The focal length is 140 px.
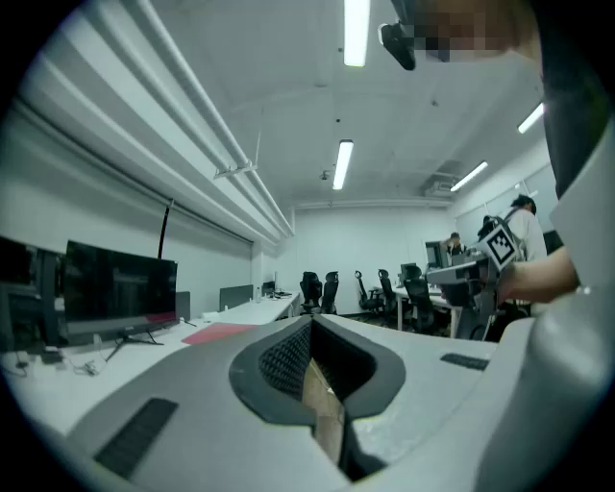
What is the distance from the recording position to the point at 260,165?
8.389 feet

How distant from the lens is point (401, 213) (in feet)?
11.78

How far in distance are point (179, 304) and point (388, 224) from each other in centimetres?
421.3

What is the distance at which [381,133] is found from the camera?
6.604ft

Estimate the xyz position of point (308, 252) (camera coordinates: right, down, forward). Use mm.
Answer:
(5, 205, 3526)

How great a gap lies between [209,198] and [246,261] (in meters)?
1.42

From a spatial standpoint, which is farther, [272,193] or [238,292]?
[272,193]

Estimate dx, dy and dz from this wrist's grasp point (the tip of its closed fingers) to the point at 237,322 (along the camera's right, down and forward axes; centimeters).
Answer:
(-59.4, 59.8, 94.0)

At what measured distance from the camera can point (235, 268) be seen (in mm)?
2111

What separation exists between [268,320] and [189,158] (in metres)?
1.52

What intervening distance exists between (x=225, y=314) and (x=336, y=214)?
10.554 feet

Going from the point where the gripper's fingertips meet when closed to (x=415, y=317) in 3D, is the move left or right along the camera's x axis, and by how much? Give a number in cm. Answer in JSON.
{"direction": "right", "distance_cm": 136.8}

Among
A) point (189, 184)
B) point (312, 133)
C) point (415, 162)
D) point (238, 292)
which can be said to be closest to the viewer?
point (189, 184)

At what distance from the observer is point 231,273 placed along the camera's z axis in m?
1.98

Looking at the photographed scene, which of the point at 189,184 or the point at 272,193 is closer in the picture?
the point at 189,184

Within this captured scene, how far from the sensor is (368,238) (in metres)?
3.50

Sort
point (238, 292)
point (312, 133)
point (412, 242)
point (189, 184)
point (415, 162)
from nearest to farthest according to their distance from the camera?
point (189, 184) < point (238, 292) < point (312, 133) < point (415, 162) < point (412, 242)

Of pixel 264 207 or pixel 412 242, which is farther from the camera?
pixel 412 242

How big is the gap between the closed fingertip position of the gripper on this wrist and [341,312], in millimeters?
3537

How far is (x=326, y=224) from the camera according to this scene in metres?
3.63

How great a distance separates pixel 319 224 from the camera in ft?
11.94

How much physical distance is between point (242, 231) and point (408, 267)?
239.9 centimetres

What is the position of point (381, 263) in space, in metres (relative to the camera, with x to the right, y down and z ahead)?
(1.808, 0.494, 3.357)

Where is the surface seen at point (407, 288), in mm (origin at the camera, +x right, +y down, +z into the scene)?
(1307, 594, 1660)

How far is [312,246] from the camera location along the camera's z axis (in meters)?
3.54

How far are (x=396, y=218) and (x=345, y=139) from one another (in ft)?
8.93

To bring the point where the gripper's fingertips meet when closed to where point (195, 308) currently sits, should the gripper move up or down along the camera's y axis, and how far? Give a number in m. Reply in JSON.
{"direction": "down", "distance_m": 0.625}
